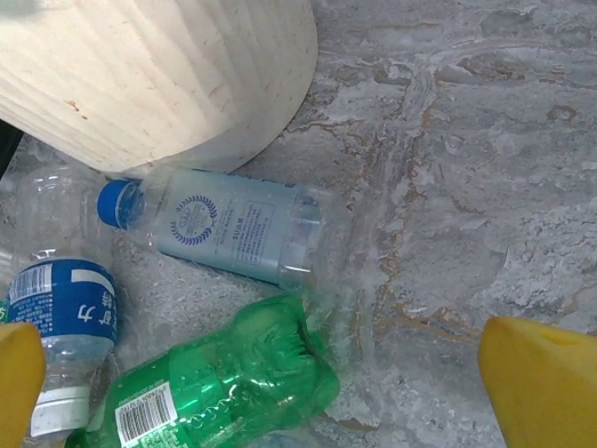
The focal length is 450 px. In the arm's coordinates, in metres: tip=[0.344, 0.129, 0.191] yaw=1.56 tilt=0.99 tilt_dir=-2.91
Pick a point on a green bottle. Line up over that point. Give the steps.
Green bottle: at (222, 385)
Where the gripper would land: (374, 388)
Gap right in the picture ≈ -0.063 m
Gap up in the picture ≈ 0.000 m
Picture right, in the arm's axes = (cos(yaw), sin(yaw)) = (cos(1.56), sin(1.56)) = (0.011, 1.000)
Picture up, in the arm's axes = (-sin(yaw), cos(yaw)) = (-1.000, 0.011)
Move = gap right × picture right + gap up × picture up = -0.063 × (0.011, 1.000) + 0.000 × (-1.000, 0.011) = (-0.001, -0.063) m
Goal = tip + move = (0.344, 0.129) + (-0.001, -0.063) = (0.343, 0.066) m
Length of the move = √((-0.001)² + (-0.063)²) = 0.063 m
Lined up before the move (within 0.02 m)? 0.063 ≥ 0.02, so no
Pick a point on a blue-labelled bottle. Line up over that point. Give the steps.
Blue-labelled bottle: at (67, 317)
Where the gripper would land: (374, 388)
Gap right in the picture ≈ -0.159 m
Gap up in the picture ≈ 0.039 m
Picture right, in the arm's axes = (cos(yaw), sin(yaw)) = (cos(1.56), sin(1.56)) = (0.011, 1.000)
Picture up, in the arm's axes = (-sin(yaw), cos(yaw)) = (-1.000, 0.011)
Move = gap right × picture right + gap up × picture up = -0.159 × (0.011, 1.000) + 0.039 × (-1.000, 0.011) = (-0.041, -0.159) m
Goal = tip + move = (0.344, 0.129) + (-0.041, -0.159) = (0.303, -0.030) m
Length of the move = √((-0.041)² + (-0.159)²) = 0.164 m
Lined up before the move (within 0.02 m)? 0.164 ≥ 0.02, so no
